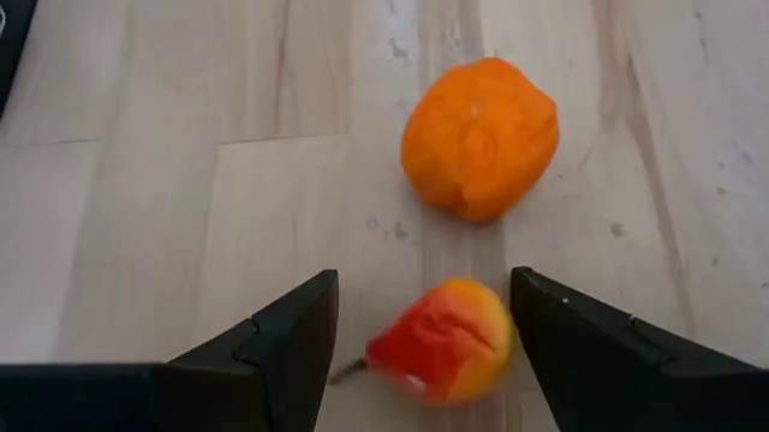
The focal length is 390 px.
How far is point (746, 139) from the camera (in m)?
0.111
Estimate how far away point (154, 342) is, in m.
0.114
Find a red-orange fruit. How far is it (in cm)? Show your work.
Pixel: (442, 340)
Edges: (406, 387), (502, 301)
Size in the image = √((502 − 406)² + (387 − 301)²) = 129 px
Physical size ≈ 2.9 cm
Depth = focal length × physical size ÷ size in the image = 390 × 2.9 ÷ 129 = 8.8 cm
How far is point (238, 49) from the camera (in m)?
0.142
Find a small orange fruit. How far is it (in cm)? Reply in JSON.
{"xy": [481, 136], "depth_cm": 9.1}
